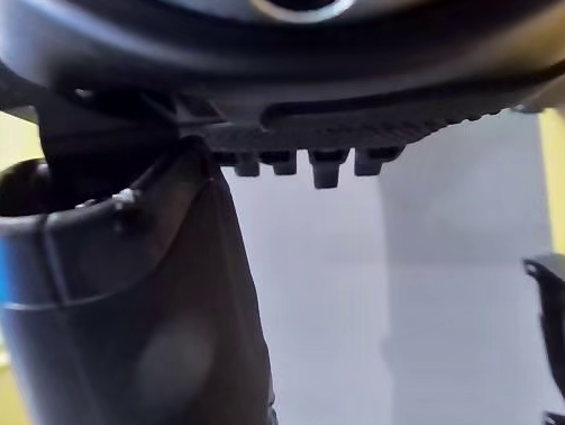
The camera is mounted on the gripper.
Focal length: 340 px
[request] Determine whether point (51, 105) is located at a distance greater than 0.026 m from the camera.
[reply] yes
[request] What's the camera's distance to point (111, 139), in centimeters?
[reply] 6.2 cm
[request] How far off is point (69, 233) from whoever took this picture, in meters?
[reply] 0.049 m
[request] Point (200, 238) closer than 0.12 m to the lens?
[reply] yes
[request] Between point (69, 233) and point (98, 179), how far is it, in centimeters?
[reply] 1.8 cm
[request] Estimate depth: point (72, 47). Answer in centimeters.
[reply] 5.1 cm
